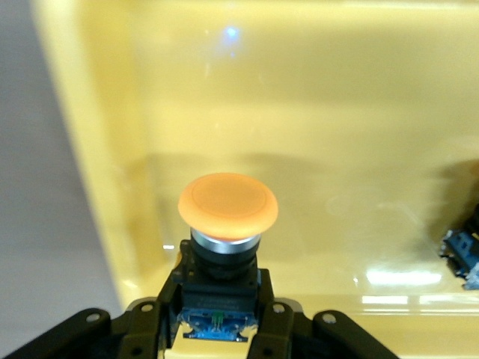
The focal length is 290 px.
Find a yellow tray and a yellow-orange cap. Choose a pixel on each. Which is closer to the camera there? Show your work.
Yellow tray: pixel (341, 102), depth ≈ 15.2 cm
Yellow-orange cap: pixel (227, 206), depth ≈ 11.7 cm
Comparison: 11.7 < 15.2
Closer to the camera: yellow-orange cap
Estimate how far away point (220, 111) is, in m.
0.15
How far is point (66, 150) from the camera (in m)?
0.17
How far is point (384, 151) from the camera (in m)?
0.17
